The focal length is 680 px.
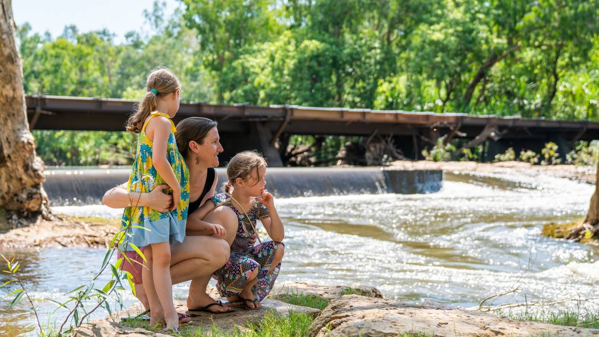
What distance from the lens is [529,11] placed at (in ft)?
100

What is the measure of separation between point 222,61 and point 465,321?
122ft

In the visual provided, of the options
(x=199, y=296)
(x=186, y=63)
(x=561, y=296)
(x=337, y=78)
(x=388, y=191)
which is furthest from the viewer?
(x=186, y=63)

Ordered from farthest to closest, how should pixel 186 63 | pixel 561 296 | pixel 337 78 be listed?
1. pixel 186 63
2. pixel 337 78
3. pixel 561 296

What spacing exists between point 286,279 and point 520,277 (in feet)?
8.15

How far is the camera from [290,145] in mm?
36146

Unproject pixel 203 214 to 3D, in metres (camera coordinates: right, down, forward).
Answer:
(-0.59, 0.28, 4.10)

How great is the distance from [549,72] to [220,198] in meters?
32.7

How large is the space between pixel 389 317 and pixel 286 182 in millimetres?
12879

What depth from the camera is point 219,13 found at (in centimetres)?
3763

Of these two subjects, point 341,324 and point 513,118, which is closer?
point 341,324

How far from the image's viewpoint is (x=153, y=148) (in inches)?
144

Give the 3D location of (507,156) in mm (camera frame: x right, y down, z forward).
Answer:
(7482, -436, 24512)

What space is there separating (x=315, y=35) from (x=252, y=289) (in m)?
29.1

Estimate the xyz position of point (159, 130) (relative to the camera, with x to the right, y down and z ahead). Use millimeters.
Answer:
(-761, -209, 3664)

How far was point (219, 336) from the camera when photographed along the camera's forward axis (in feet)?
11.4

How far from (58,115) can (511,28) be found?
21.3 metres

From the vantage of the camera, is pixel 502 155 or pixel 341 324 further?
pixel 502 155

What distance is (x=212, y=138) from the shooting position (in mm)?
4042

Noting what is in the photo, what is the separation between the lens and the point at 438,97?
33.5m

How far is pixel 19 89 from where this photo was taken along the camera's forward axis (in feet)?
29.8

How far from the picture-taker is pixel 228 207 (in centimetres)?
414

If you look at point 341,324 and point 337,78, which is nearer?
point 341,324
